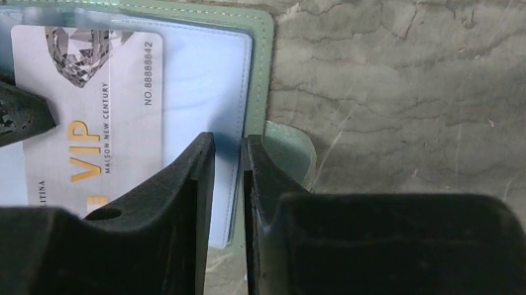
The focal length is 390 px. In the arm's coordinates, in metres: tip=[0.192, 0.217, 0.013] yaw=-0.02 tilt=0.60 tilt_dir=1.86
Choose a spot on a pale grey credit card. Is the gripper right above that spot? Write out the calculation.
Pale grey credit card: pixel (98, 78)
Spot straight below the gripper: (236, 136)
Offset right in the image ≈ -0.052 m
Offset up in the image ≈ 0.022 m
Image right, in the arm's axes = (cos(yaw), sin(yaw)) = (cos(-0.02), sin(-0.02)) = (1.000, -0.020)
Image up, in the arm's axes = (-sin(yaw), cos(yaw)) = (0.020, 1.000)
Move = offset right · image right + offset up · image up = -0.052 · (1.000, -0.020) + 0.022 · (0.020, 1.000) = (-0.052, 0.023) m
New position = tip + move = (0.192, 0.217) + (-0.052, 0.023) = (0.140, 0.240) m
Length of the move = √((-0.052)² + 0.023²) = 0.057 m
Lined up (within 0.02 m)? 0.057 ≥ 0.02, so no
